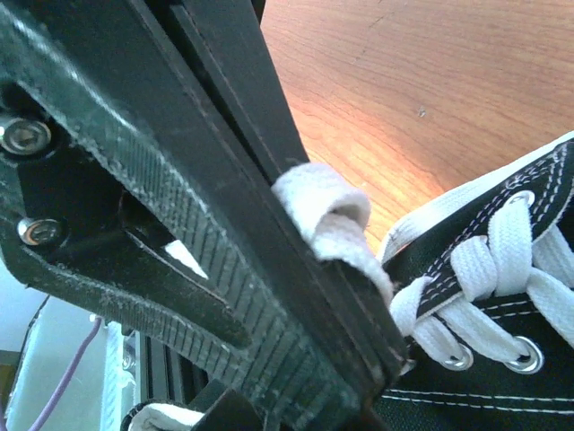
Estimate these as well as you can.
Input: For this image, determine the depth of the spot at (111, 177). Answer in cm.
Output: 6.8 cm
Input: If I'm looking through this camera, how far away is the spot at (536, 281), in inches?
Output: 3.4 in
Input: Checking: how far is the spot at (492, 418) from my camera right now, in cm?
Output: 9.2 cm
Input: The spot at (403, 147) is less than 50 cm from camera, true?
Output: yes
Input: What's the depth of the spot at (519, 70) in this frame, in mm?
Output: 158 mm
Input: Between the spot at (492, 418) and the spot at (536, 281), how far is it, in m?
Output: 0.039 m
